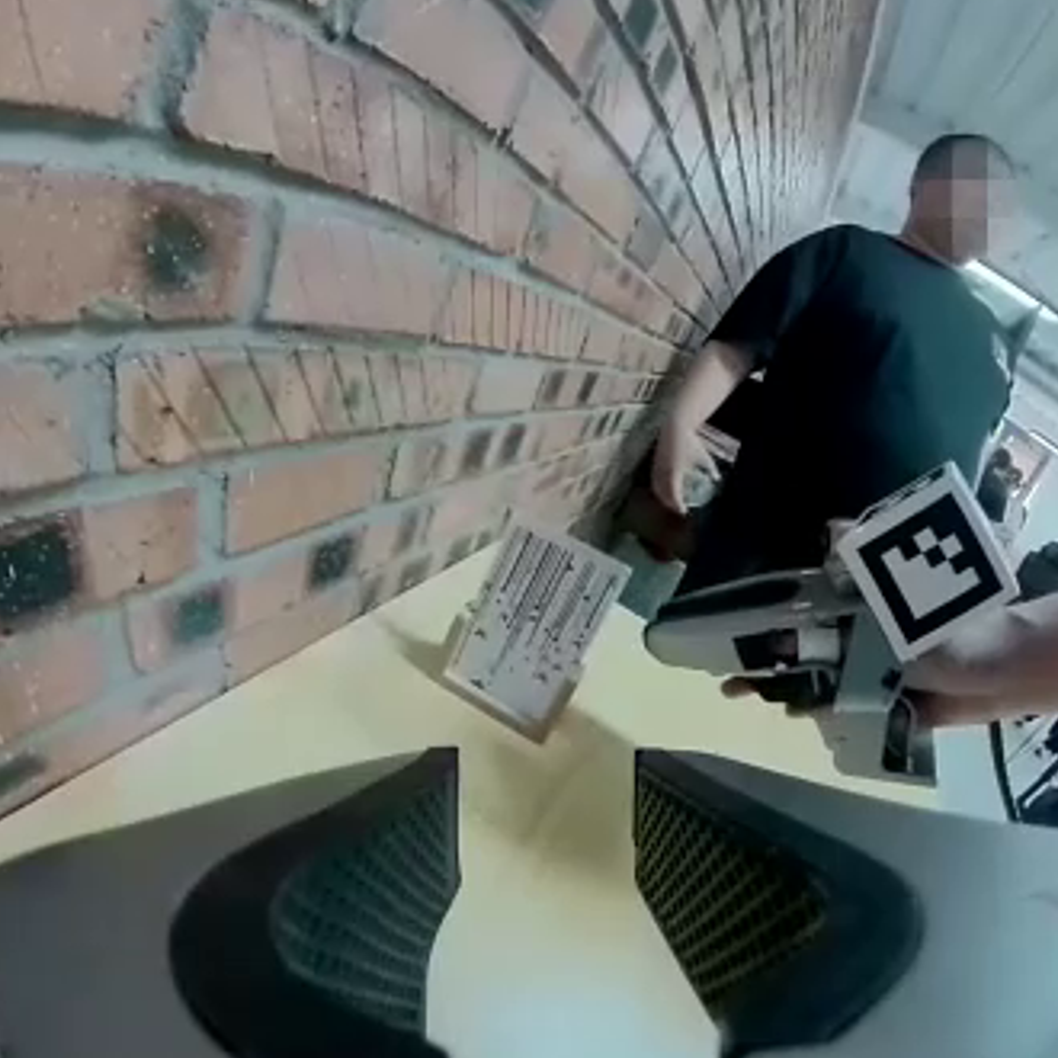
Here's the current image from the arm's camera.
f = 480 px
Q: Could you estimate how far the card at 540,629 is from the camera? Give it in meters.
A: 0.340m.
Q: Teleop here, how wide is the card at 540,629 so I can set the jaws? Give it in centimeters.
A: 9.2cm.
